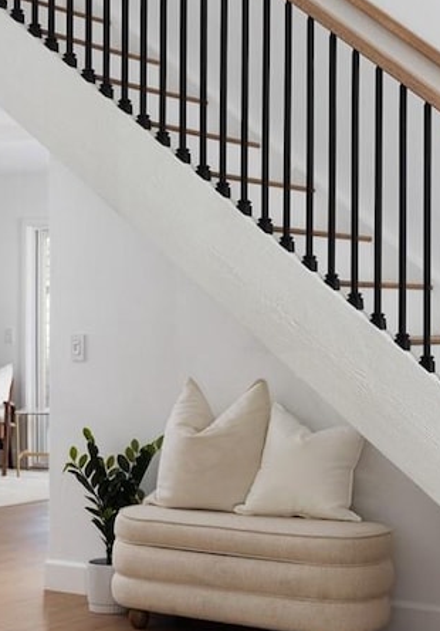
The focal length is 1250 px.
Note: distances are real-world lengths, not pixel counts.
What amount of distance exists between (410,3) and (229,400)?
1872 mm

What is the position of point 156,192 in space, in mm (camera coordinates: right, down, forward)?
(-222, -430, 4400)

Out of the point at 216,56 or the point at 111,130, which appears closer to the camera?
the point at 111,130

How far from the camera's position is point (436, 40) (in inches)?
193

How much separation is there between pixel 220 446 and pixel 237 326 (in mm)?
582

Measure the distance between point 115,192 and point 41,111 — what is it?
0.48 meters

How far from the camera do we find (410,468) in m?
3.98

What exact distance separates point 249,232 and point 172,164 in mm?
397

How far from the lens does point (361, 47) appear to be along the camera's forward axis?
3.95 meters

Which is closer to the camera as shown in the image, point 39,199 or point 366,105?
point 366,105

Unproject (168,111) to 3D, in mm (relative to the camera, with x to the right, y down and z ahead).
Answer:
(-221, -859, 5267)

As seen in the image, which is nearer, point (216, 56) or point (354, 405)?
point (354, 405)

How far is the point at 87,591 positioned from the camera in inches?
224

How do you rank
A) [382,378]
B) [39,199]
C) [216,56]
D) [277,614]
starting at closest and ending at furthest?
1. [382,378]
2. [277,614]
3. [216,56]
4. [39,199]

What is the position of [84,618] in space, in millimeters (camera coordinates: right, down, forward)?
(-559, 1253, 5438)

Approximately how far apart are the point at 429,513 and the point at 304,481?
0.51 meters

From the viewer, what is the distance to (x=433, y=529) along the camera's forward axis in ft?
16.3

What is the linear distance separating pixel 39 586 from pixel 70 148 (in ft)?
8.00

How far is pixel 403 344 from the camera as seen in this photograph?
3.97m

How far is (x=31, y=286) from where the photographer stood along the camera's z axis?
37.7ft

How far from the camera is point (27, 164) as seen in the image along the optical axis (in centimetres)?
1091

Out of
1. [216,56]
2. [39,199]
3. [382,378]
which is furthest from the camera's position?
[39,199]

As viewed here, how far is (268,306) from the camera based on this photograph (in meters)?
4.17
